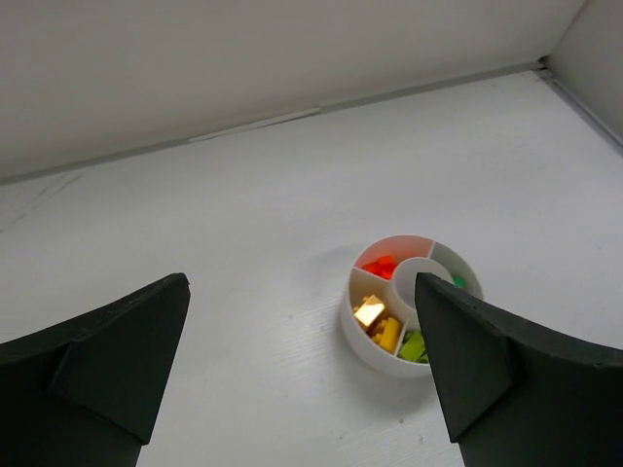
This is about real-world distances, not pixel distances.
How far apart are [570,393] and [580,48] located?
0.937 m

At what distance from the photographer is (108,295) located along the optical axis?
0.479 meters

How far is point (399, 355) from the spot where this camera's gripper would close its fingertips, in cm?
28.1

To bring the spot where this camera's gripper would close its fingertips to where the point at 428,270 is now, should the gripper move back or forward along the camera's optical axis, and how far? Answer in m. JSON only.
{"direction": "forward", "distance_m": 0.250}

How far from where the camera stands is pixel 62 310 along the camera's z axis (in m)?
0.465

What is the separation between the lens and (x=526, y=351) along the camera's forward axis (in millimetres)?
73

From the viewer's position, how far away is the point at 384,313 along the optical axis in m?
0.400

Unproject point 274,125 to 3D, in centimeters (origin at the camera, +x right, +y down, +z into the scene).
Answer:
(-6.8, -19.6, 65.4)

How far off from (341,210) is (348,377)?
23.9cm

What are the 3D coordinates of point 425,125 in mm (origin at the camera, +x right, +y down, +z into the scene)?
(198, -201, 675)

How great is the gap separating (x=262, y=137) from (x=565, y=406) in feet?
2.038

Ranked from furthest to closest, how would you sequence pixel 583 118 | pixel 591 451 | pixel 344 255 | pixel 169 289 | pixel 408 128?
pixel 583 118, pixel 408 128, pixel 344 255, pixel 169 289, pixel 591 451

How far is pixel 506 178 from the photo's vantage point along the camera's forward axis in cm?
62.0

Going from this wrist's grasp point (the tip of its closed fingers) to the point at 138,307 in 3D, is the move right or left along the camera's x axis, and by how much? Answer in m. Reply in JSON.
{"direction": "left", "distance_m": 0.045}

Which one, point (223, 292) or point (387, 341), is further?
point (223, 292)

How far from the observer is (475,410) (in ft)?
0.314

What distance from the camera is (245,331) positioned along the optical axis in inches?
18.33

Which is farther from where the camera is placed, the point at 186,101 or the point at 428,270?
the point at 186,101

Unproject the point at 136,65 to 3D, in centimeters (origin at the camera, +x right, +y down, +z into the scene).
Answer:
(-24.0, -23.5, 51.1)

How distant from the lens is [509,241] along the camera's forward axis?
556 mm

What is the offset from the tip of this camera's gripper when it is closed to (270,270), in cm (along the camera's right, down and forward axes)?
(-5.3, 2.6, 36.0)

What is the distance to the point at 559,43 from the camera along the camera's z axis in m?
0.785

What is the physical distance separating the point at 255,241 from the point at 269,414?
0.224 m

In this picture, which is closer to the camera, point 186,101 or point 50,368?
point 50,368

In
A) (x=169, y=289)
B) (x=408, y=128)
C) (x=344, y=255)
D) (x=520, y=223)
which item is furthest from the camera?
(x=408, y=128)

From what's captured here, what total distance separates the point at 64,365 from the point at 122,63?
537mm

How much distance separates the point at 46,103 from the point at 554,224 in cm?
75.0
